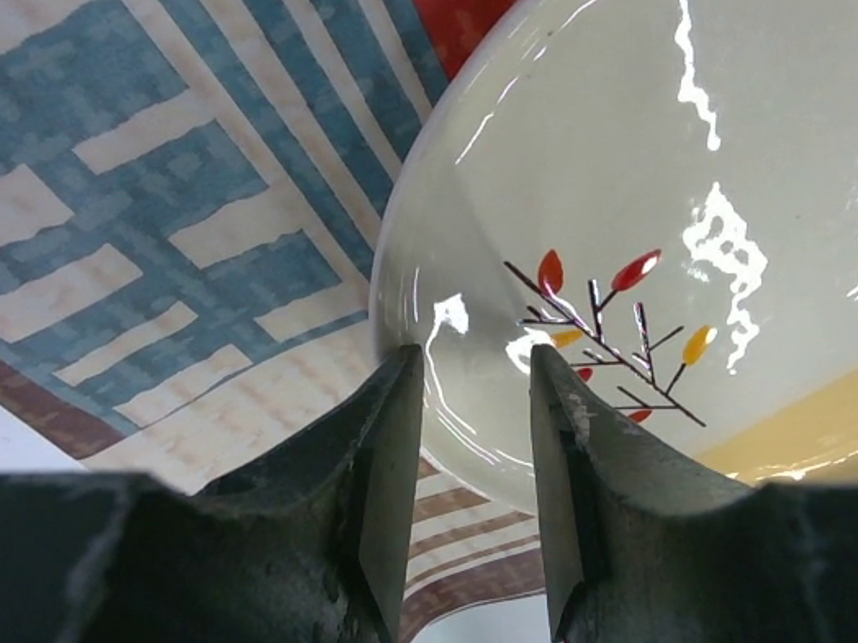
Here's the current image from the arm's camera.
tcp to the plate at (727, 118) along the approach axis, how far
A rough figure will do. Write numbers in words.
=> one inch
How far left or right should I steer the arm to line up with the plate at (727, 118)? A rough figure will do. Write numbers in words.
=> right by two inches
